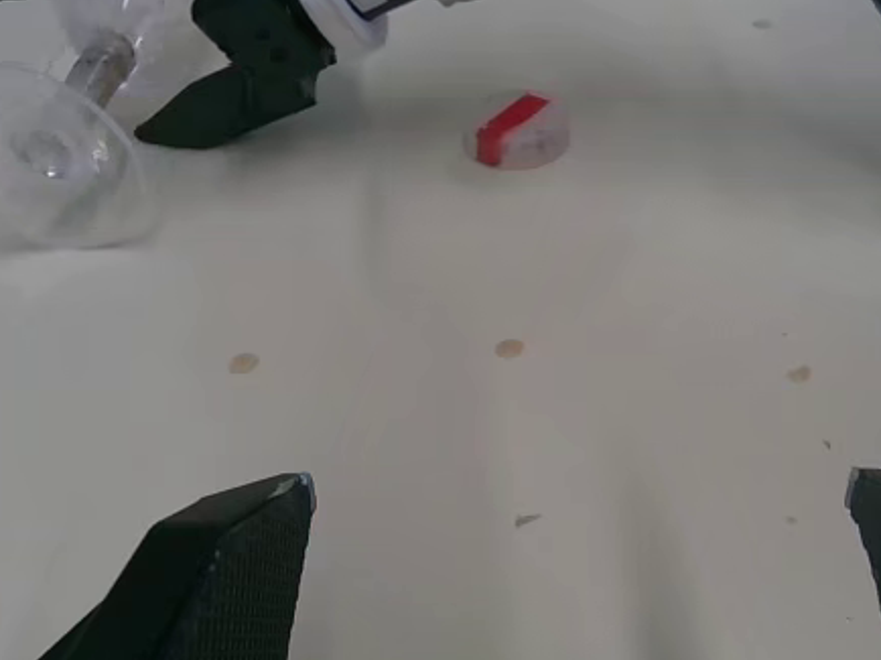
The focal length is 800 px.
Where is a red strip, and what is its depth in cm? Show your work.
Position in the image: (528, 106)
Endpoints: (479, 159), (531, 94)
Size in the image = √((531 - 479)² + (159 - 94)²) = 83 px
Physical size ≈ 3.3 cm
Depth = focal length × physical size / size in the image = 800 × 3.3 / 83 = 31.8 cm
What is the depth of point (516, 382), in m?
0.248
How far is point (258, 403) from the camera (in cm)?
24.6
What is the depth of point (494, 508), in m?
0.218
